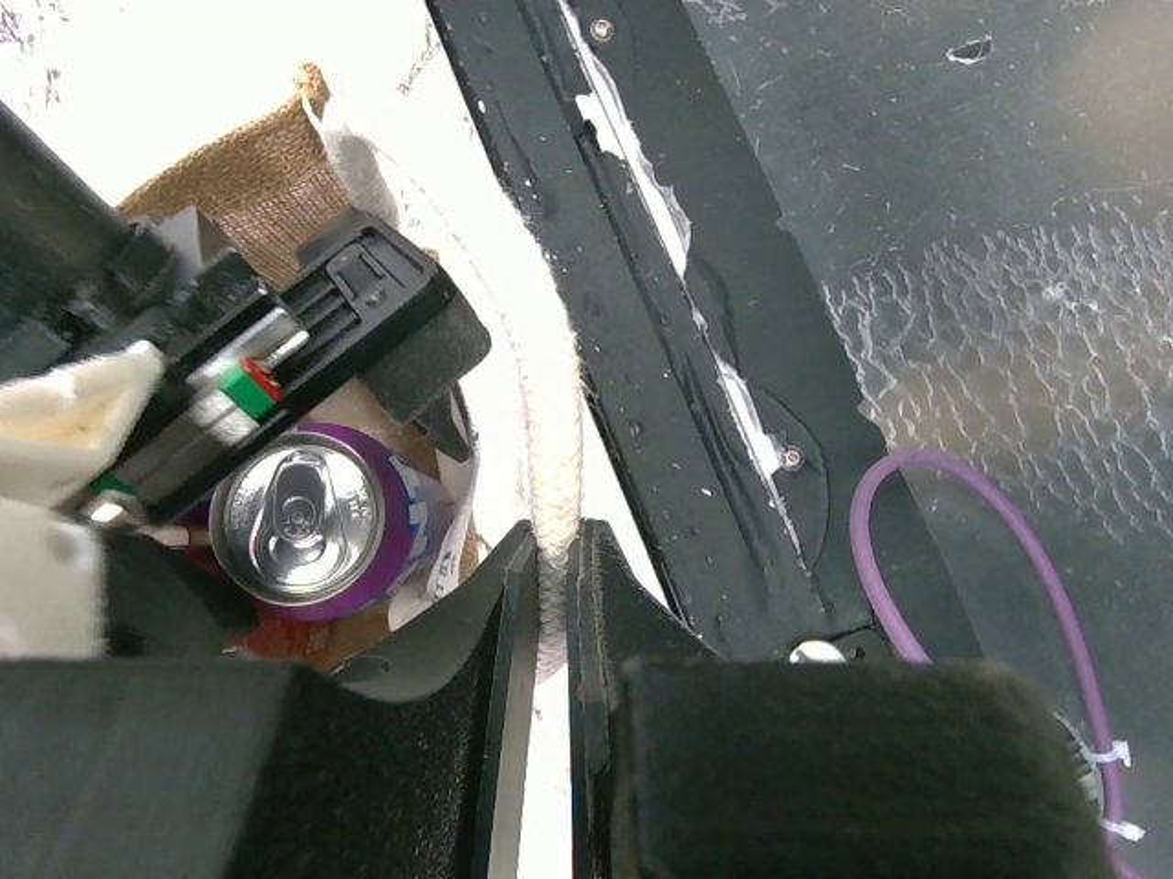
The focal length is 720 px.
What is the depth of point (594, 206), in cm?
36.1
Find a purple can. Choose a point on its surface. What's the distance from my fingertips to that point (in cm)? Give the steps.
Where the fingertips would meet: at (558, 538), depth: about 14.9 cm
Purple can: at (323, 522), depth: about 22.2 cm
Ahead = object depth - fingertip depth = 22.2 - 14.9 = 7.3 cm
Right of the fingertips: about -7.6 cm
Down from the fingertips: about 0.4 cm
Straight-line distance = sqrt(ahead^2 + right^2 + down^2) = sqrt(7.3^2 + (-7.6)^2 + 0.4^2) = 10.5 cm
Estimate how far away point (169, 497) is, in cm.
11.6
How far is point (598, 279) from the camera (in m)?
0.357
